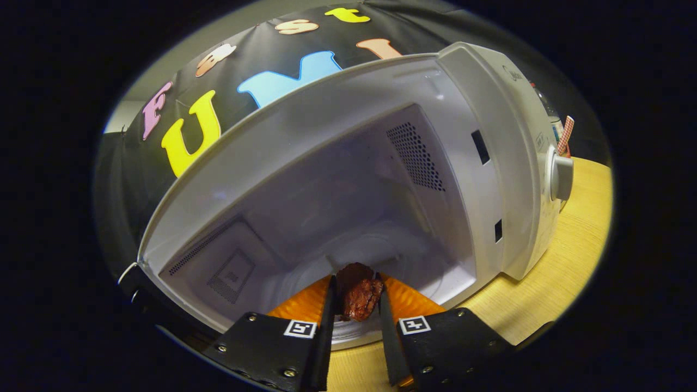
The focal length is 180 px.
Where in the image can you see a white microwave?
[490,136]

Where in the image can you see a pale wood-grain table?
[571,261]

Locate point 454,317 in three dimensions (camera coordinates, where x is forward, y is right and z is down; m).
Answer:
(0.059, 0.050, 0.064)

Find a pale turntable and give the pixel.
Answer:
(392,244)

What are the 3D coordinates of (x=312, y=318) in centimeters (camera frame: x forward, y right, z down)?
(7.5, -2.2, 7.1)

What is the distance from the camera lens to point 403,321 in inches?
2.58

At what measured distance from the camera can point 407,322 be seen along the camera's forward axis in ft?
0.212

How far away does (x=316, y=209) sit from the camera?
1.012 feet

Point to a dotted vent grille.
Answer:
(417,154)

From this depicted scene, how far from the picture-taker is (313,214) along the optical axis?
31.0cm

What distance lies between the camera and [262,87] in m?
0.375

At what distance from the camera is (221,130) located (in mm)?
384

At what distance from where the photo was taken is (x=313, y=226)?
0.315 m

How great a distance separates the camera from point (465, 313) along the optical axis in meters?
0.059
